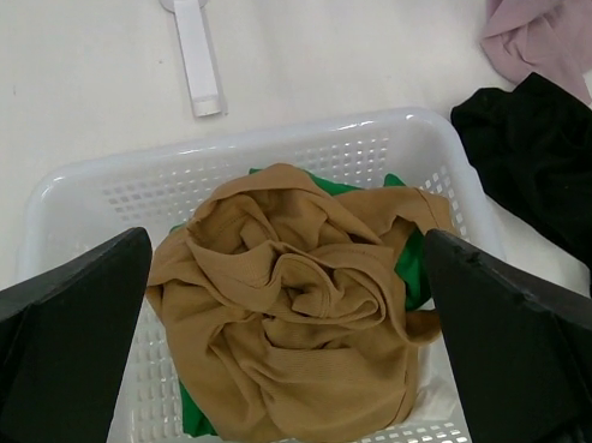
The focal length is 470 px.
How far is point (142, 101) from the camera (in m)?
0.52
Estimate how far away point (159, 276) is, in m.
0.34
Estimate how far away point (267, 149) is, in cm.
38.6
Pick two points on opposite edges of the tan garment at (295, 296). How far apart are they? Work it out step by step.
Actual size ~ 18.8 cm
Edges: (269, 440), (315, 187)
Size in the image = sqrt((315 - 269)**2 + (440 - 187)**2) = 257 px
